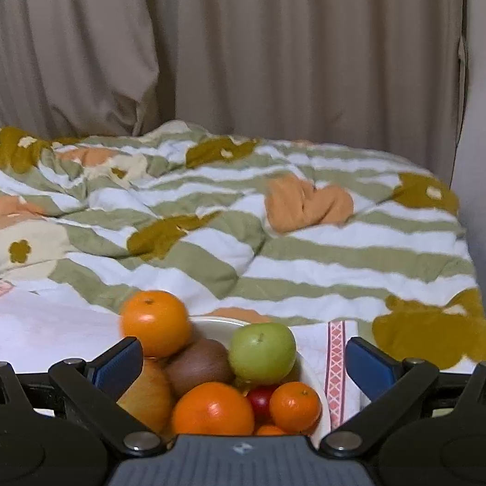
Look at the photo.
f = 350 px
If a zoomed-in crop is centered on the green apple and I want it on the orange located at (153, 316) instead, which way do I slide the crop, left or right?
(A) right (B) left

(B) left

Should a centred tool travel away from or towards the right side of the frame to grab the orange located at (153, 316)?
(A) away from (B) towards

(A) away from

